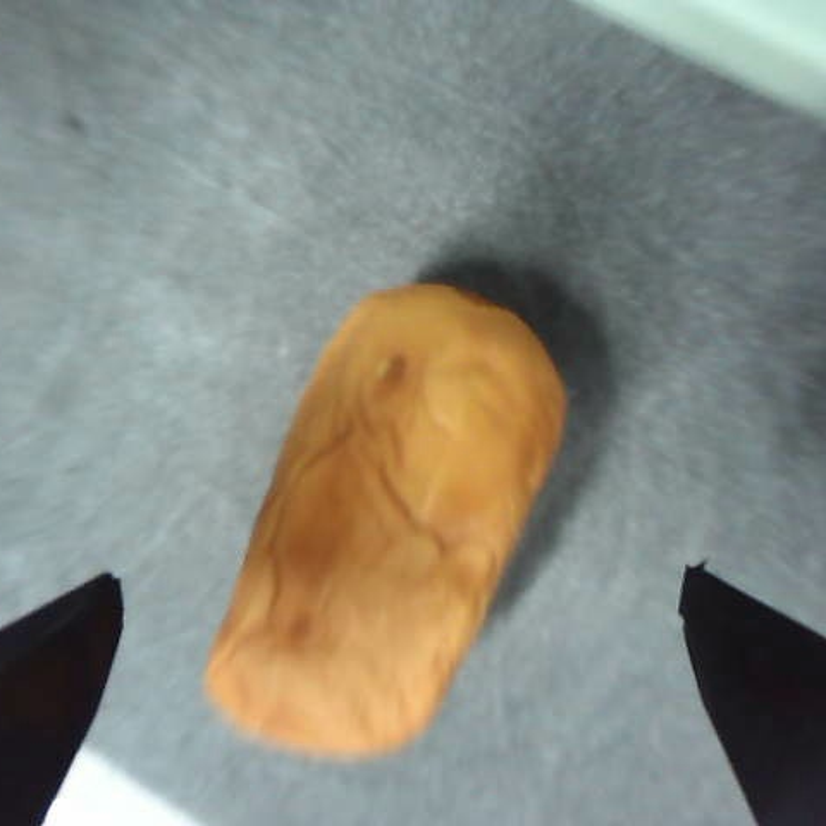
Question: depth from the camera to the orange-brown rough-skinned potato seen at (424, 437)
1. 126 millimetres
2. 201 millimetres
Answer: 1. 126 millimetres

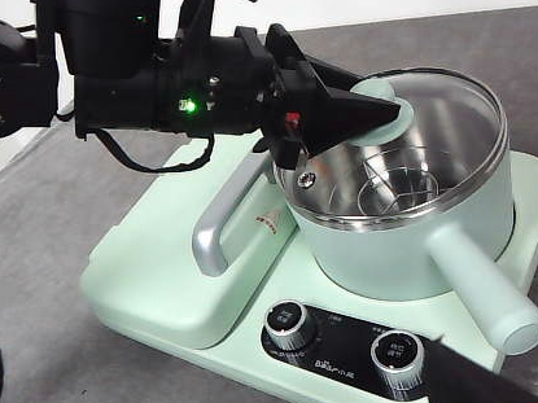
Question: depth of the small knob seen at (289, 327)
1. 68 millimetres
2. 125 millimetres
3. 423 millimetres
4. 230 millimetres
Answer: 3. 423 millimetres

